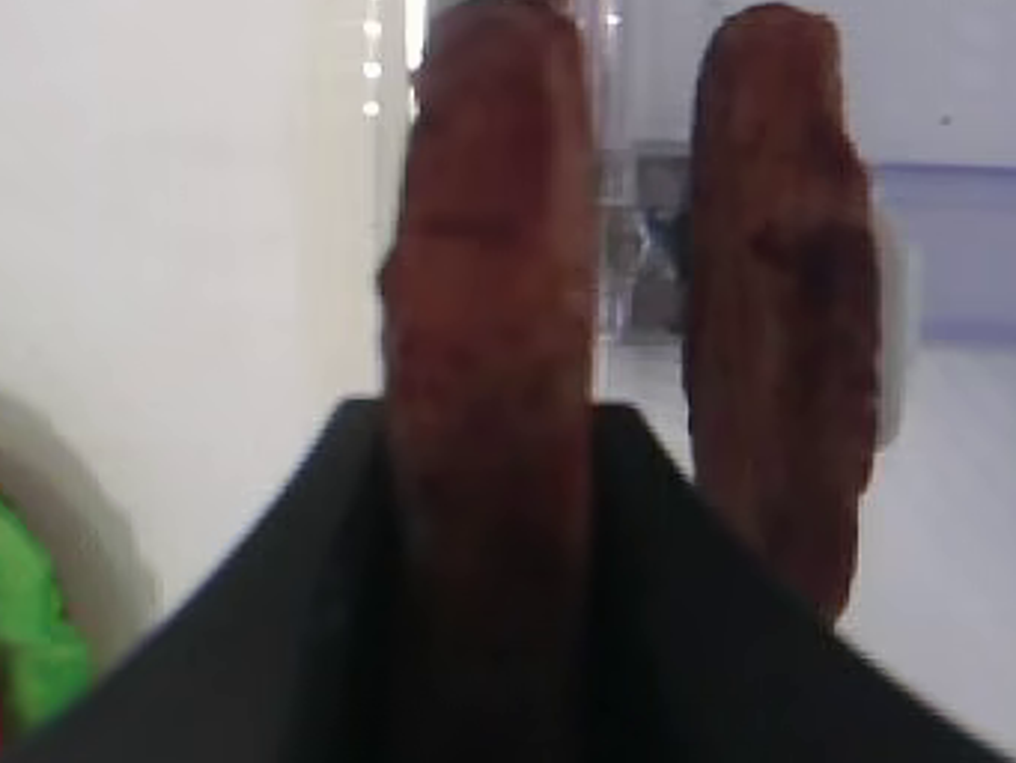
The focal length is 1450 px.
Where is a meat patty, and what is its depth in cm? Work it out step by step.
Pixel: (496, 242)
Edge pixels: (394, 470), (588, 470)
Size in the image = 588 − 394 = 194 px
Real size ≈ 1.3 cm
Distance = focal length × real size ÷ size in the image = 1450 × 1.3 ÷ 194 = 9.7 cm
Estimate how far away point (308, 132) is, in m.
0.267
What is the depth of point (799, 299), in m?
0.173
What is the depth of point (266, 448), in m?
0.278
